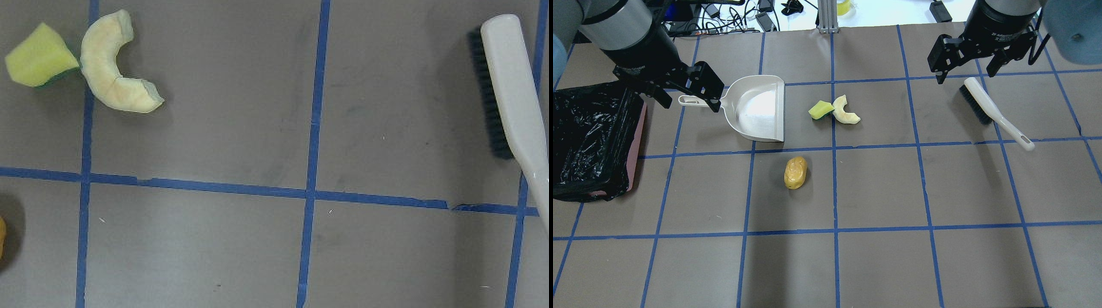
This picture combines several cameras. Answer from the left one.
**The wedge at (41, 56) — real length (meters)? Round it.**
About 0.07 meters.

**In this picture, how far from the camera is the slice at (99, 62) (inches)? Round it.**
The camera is 17 inches from the slice at (99, 62).

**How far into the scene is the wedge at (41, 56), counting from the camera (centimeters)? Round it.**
That's 44 centimeters.

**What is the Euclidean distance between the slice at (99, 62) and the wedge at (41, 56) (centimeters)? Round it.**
~6 centimeters

